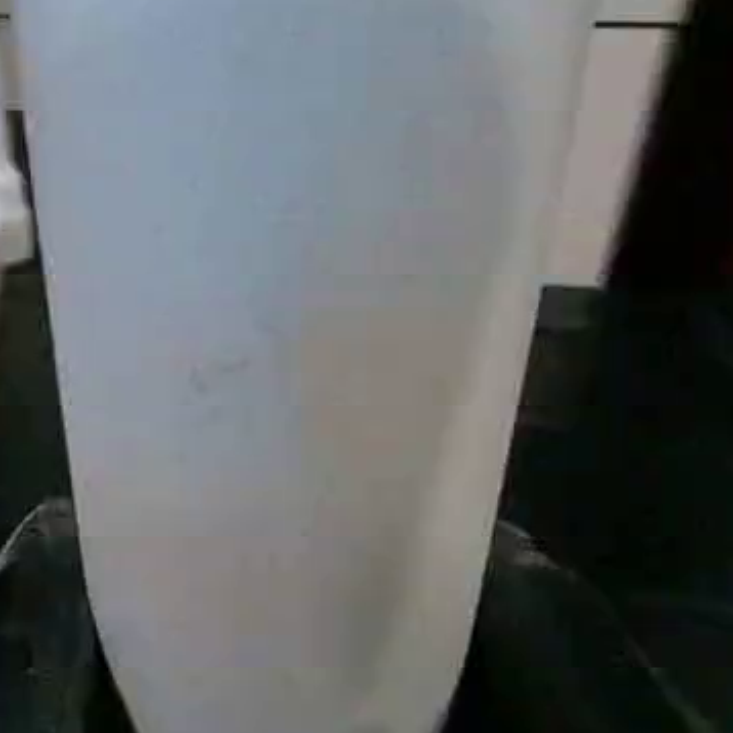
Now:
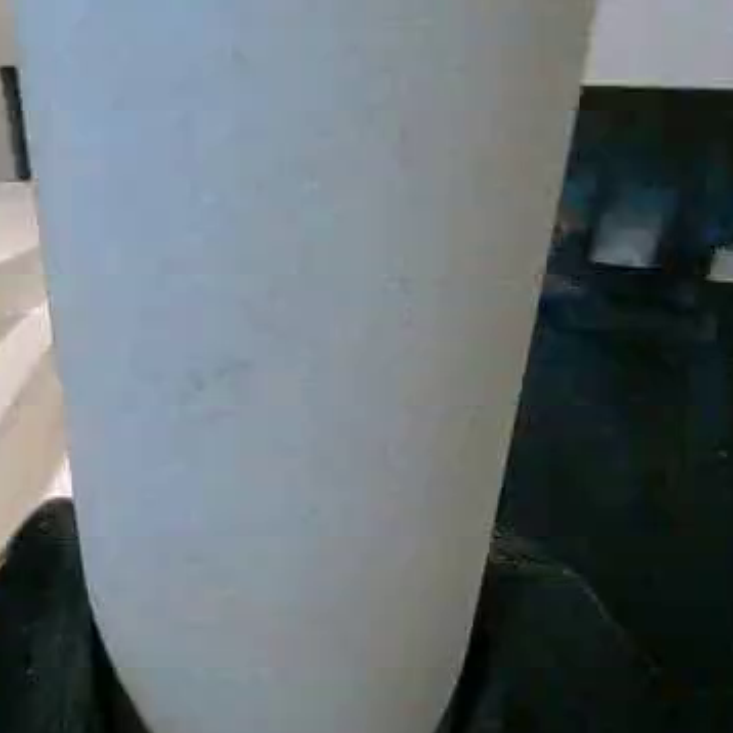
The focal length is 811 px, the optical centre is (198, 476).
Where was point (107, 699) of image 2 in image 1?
on the gripper
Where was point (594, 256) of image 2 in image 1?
hidden
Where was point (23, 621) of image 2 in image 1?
on the gripper
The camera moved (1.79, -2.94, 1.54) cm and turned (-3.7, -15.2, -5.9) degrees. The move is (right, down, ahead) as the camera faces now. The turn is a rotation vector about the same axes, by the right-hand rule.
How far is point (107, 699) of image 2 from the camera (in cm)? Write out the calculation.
In image 1: it moves with the camera, so can't triangulate
Estimated depth ≈ 7.6 cm
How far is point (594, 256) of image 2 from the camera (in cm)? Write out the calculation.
In image 1: hidden, so can't triangulate
Estimated depth ≈ 57.5 cm
